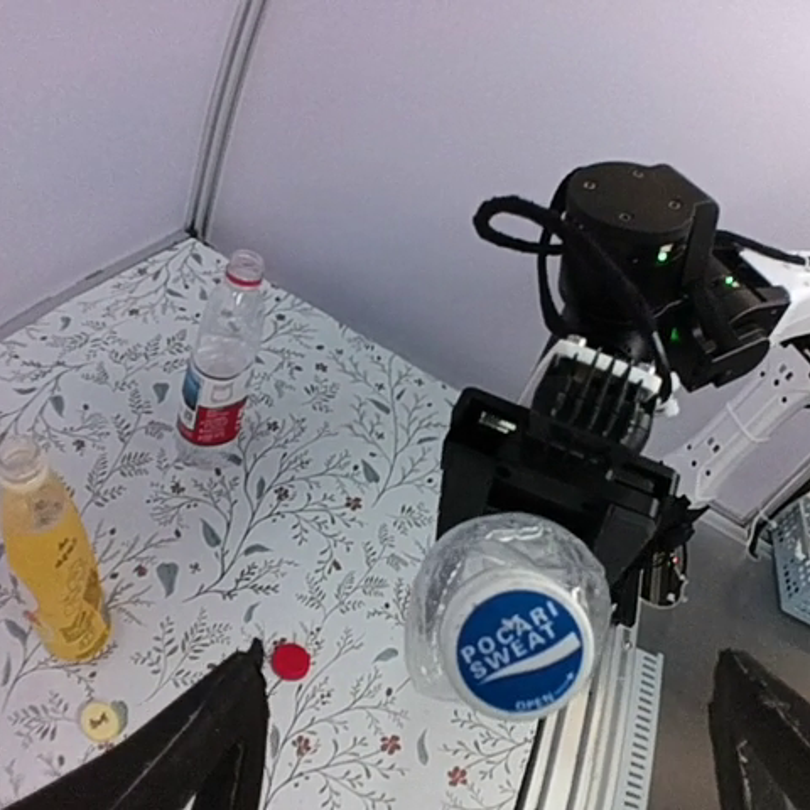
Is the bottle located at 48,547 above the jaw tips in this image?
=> Yes.
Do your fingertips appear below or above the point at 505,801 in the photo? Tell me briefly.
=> The fingertips appear above the point at 505,801 in the photo.
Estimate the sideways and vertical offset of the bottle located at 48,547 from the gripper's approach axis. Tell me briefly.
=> Move 9.8 inches to the left and 3.8 inches down.
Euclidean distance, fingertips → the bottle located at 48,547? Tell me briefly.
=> The bottle located at 48,547 is 11.6 inches away.
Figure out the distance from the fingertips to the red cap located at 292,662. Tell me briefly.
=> It measures 15.6 inches.
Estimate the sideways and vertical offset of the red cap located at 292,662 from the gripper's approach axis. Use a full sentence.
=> It's 6.3 inches to the left and 11.3 inches down in the gripper's frame.
